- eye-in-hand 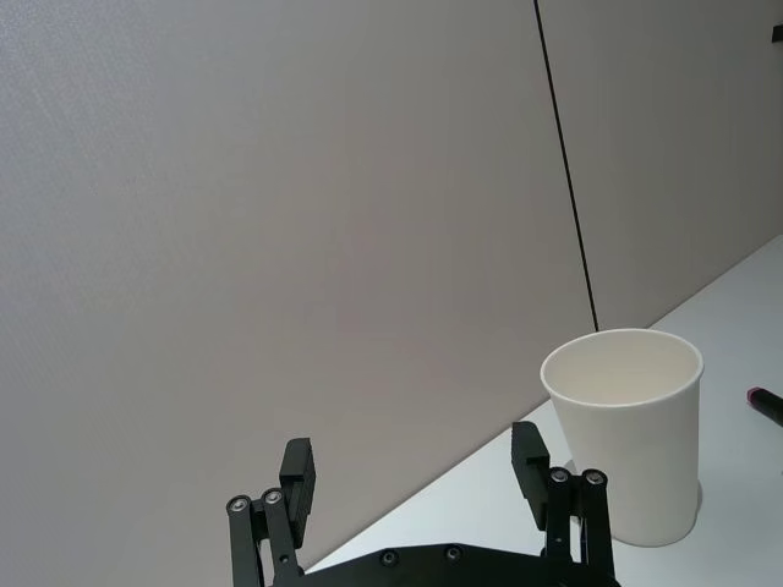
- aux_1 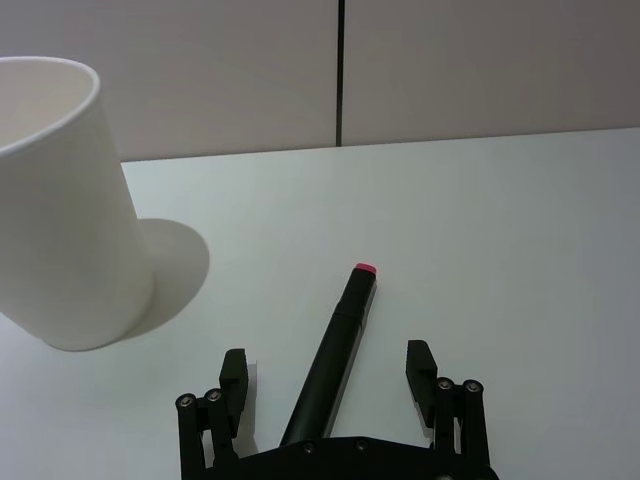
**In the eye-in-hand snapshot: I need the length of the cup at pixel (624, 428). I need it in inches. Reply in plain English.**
5.3 in, roughly.

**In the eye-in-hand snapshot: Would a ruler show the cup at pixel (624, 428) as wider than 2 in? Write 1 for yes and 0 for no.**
1

